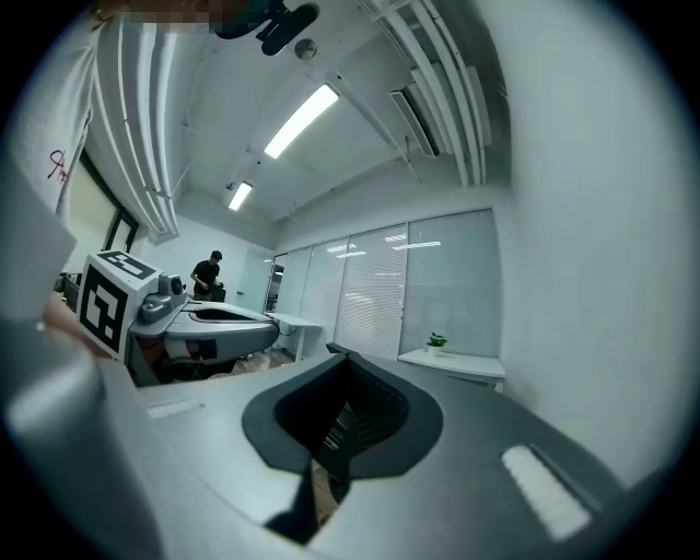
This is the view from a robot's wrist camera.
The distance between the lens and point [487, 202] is 1527 millimeters.
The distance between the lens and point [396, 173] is 2504 millimeters.
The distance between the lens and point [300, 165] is 2590 millimeters.
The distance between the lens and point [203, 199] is 3176 millimeters.
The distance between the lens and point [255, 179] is 2946 millimeters.
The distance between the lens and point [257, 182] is 3014 millimeters.
